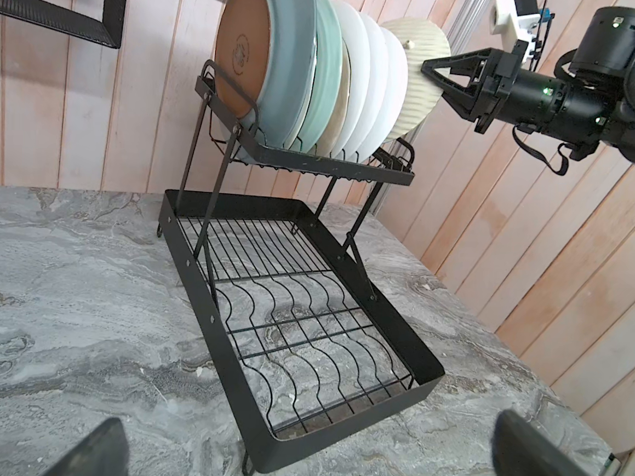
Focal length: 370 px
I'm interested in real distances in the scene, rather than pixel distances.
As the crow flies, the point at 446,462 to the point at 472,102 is 418 millimetres.
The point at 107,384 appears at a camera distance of 381 millimetres.
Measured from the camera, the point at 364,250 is 836 millimetres away.
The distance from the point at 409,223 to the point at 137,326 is 754 millimetres.
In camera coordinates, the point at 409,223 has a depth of 1020 millimetres.
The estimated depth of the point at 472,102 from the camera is 428 millimetres.
